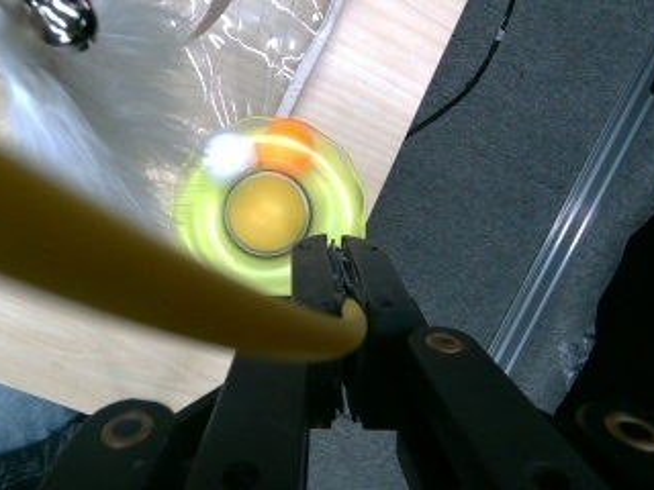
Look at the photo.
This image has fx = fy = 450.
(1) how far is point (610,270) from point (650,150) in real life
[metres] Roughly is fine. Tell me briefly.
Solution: From point (650,150) to point (610,270) it is 0.32 metres.
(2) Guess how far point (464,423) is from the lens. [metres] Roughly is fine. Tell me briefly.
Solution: The camera is separated from point (464,423) by 0.06 metres.
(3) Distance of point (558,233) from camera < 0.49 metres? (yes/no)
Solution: No.
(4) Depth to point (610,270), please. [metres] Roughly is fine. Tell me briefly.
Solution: Measured from the camera, point (610,270) is 1.19 metres away.
